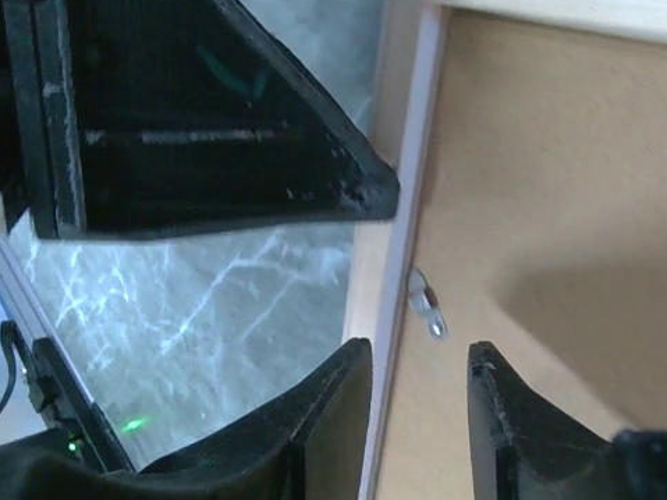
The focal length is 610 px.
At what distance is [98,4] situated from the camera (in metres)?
0.14

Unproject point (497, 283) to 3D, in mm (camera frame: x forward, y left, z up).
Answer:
(166, -46, -9)

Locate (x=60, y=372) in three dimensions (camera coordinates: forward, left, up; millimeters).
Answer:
(489, 201, -93)

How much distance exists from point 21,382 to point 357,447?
493mm

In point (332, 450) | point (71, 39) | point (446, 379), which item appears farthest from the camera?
point (446, 379)

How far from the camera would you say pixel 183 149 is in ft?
0.51

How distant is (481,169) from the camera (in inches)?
6.49

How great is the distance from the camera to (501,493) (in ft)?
0.22

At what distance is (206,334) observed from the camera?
320mm

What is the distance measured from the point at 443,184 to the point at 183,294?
19.6 cm

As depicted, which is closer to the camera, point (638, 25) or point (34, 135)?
point (638, 25)

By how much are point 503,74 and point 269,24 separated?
0.12 metres

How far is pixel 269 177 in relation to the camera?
16.4cm

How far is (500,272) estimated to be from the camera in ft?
0.54

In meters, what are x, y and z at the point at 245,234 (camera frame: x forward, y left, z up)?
(0.276, 0.037, 0.006)

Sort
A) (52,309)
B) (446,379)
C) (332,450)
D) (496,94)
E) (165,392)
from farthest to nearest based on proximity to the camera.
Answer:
(52,309), (165,392), (446,379), (496,94), (332,450)

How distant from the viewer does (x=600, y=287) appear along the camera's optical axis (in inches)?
5.63

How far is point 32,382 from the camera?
0.50 meters

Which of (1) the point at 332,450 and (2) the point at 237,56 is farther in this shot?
(2) the point at 237,56

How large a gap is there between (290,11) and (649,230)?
155 mm

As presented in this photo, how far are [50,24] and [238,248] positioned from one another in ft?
0.51

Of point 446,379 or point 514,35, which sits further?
point 446,379
